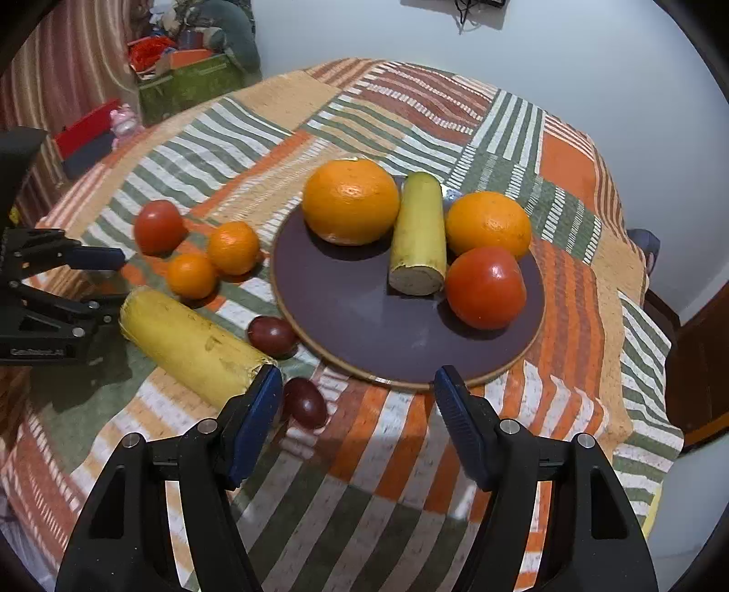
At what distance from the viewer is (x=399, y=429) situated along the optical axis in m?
0.124

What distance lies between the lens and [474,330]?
0.162 metres

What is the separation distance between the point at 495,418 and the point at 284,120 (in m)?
0.386

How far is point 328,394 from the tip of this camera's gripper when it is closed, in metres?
0.020

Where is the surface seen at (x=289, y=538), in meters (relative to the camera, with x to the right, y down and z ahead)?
(-0.030, 0.105, 0.090)

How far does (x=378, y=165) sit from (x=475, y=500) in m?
0.208

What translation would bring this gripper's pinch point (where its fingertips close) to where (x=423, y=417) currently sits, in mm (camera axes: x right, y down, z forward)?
(32, 21, 0)

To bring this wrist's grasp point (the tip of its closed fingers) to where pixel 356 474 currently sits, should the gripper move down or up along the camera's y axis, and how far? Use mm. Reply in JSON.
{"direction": "down", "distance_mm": 41}

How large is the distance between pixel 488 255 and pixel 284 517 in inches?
6.51

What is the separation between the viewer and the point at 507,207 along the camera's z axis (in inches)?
6.47

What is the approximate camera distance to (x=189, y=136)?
255 mm

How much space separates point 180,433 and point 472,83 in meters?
0.632

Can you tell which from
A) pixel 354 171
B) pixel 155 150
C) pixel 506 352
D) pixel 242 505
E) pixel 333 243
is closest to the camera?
pixel 242 505

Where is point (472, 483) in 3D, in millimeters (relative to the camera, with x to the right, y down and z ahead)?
(57, 90, 109)

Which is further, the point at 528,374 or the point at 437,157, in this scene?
the point at 437,157

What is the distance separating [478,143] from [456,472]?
0.386 metres

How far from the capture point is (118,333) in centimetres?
13.6

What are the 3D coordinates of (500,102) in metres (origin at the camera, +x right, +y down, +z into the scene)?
(0.262, -0.365, 0.368)

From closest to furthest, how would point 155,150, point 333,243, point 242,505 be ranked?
point 242,505 < point 333,243 < point 155,150

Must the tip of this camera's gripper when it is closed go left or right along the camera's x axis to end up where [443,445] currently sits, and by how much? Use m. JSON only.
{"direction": "right", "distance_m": 0.041}

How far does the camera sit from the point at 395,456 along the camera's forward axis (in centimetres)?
11.6

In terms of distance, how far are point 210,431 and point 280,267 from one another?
11.9cm

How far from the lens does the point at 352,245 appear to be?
0.185 m

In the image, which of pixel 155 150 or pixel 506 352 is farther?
pixel 155 150

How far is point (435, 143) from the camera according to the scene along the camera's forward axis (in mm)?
328

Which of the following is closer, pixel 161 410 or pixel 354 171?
pixel 161 410

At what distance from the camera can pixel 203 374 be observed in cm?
11.4
